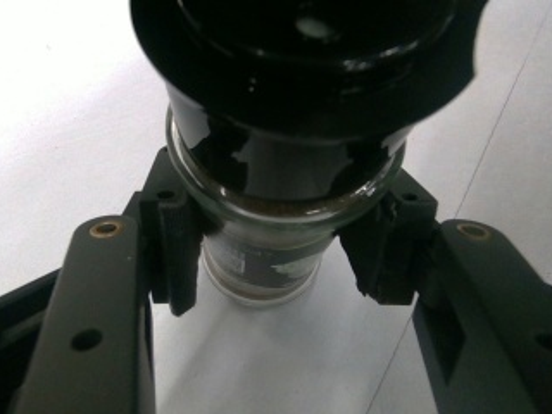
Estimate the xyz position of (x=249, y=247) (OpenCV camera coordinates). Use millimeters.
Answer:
(-5, 7, 67)

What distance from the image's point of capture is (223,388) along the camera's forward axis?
0.383 ft

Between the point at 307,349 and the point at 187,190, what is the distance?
8.5cm

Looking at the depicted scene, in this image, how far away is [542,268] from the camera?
0.145 meters

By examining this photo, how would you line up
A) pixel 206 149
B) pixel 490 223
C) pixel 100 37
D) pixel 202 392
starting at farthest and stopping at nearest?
pixel 100 37 > pixel 490 223 > pixel 202 392 > pixel 206 149

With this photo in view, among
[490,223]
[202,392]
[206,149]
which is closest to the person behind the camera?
[206,149]

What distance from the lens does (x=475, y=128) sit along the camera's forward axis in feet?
0.555

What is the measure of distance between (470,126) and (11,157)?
0.636 feet

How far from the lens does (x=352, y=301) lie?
0.435 ft

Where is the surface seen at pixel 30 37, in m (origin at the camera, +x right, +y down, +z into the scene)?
(-0.118, -0.082, 0.170)

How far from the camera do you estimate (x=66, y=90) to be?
15.9 cm

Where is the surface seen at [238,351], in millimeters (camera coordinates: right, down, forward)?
(-12, 47, 122)

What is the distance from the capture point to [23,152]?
5.68 inches

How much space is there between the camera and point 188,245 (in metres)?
0.061

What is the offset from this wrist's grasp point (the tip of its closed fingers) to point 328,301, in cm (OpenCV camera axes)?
(2.2, 3.7, 2.4)

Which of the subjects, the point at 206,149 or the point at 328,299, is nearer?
the point at 206,149

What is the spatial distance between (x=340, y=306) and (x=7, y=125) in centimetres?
15.3

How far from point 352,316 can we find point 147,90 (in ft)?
0.416

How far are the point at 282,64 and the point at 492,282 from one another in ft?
0.111

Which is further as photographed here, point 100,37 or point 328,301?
point 100,37

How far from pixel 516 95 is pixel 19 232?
21.8cm

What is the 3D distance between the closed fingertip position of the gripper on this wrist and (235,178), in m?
0.058

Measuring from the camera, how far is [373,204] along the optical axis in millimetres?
57

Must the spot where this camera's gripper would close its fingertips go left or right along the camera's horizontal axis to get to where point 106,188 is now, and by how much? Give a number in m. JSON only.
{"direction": "left", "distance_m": 0.062}

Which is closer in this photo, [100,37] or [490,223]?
[490,223]

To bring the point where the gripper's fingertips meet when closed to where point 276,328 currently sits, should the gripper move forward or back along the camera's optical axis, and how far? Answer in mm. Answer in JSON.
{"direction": "forward", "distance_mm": 18}

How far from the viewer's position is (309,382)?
12.0 cm
